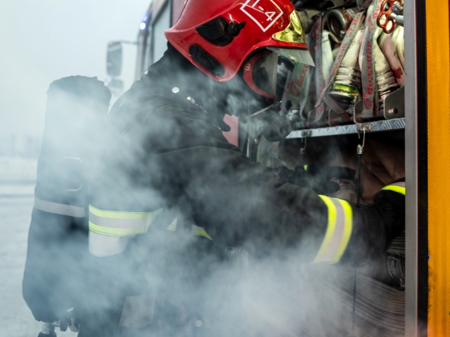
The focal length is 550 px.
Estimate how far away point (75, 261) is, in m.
1.44
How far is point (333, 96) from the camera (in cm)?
155.3
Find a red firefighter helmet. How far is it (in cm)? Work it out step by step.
Position in the image: (238, 29)
Edge pixels: (182, 10), (311, 57)
Span in pixels = √((311 − 182)² + (57 − 10)²) = 137 px
Physical span ≈ 34.9 cm
Depth = focal length × physical span ÷ span in pixels = 550 × 34.9 ÷ 137 = 140.1 cm
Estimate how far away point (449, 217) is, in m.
0.93
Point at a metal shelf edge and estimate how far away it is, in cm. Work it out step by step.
Position in the image: (350, 128)
Edge pixels: (286, 138), (405, 123)
Span in pixels = √((405 − 286)² + (138 − 123)²) = 120 px
Physical span ≈ 29.7 cm
Depth = focal length × physical span ÷ span in pixels = 550 × 29.7 ÷ 120 = 136.1 cm
